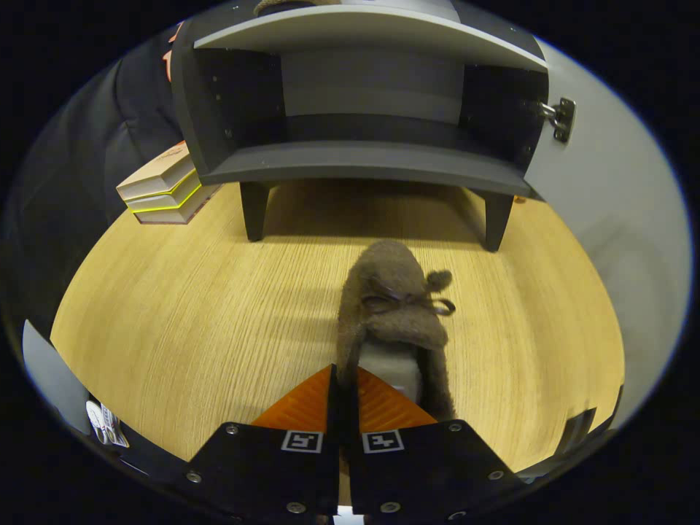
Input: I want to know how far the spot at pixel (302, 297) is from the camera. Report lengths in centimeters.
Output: That's 22.9 centimeters.
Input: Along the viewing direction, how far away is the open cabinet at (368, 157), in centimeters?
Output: Roughly 21.0 centimeters.
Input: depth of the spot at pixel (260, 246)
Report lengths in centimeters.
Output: Estimated at 27.7 centimeters.
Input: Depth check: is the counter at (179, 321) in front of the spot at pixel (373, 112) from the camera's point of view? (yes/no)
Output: yes
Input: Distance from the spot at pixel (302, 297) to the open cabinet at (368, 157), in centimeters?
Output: About 16.9 centimeters apart.
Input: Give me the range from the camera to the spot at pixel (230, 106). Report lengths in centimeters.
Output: It's about 18.6 centimeters away.
